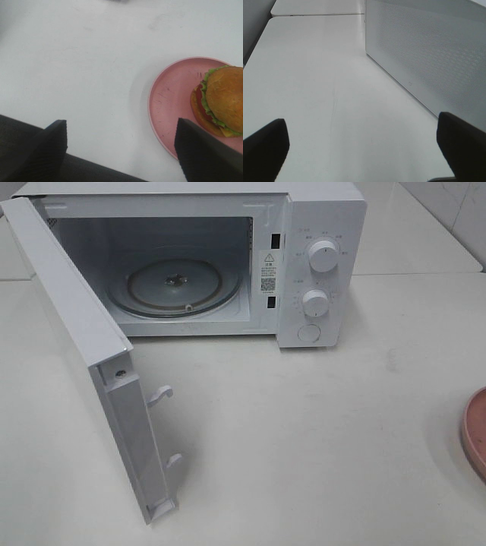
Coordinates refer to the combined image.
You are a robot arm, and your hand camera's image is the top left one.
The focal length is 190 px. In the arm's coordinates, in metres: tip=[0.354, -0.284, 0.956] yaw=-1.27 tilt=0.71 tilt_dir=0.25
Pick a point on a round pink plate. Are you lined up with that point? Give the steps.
Round pink plate: pixel (171, 102)
Spot straight below the gripper: (112, 144)
Offset right in the picture ≈ 0.108 m
Offset up in the picture ≈ 0.073 m
Picture right, in the arm's axes = (cos(yaw), sin(yaw)) = (cos(-1.27), sin(-1.27)) = (0.296, -0.955)
Picture up, in the arm's axes = (-sin(yaw), cos(yaw)) = (0.955, 0.296)
Move = offset right × picture right + offset up × picture up = 0.108 × (0.296, -0.955) + 0.073 × (0.955, 0.296) = (0.102, -0.082) m
New position = tip + move = (0.354, -0.284) + (0.102, -0.082) = (0.456, -0.366) m
Distance to move = √(0.102² + (-0.082)²) = 0.131 m
Lined up (within 0.02 m)? 0.131 ≥ 0.02, so no
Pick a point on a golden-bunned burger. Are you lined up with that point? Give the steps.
Golden-bunned burger: pixel (222, 100)
Spot straight below the gripper: (112, 144)
Offset right in the picture ≈ 0.154 m
Offset up in the picture ≈ 0.058 m
Picture right, in the arm's axes = (cos(yaw), sin(yaw)) = (cos(-1.27), sin(-1.27)) = (0.296, -0.955)
Picture up, in the arm's axes = (-sin(yaw), cos(yaw)) = (0.955, 0.296)
Move = offset right × picture right + offset up × picture up = 0.154 × (0.296, -0.955) + 0.058 × (0.955, 0.296) = (0.101, -0.130) m
New position = tip + move = (0.354, -0.284) + (0.101, -0.130) = (0.455, -0.414) m
Distance to move = √(0.101² + (-0.130)²) = 0.165 m
Lined up (within 0.02 m)? 0.165 ≥ 0.02, so no
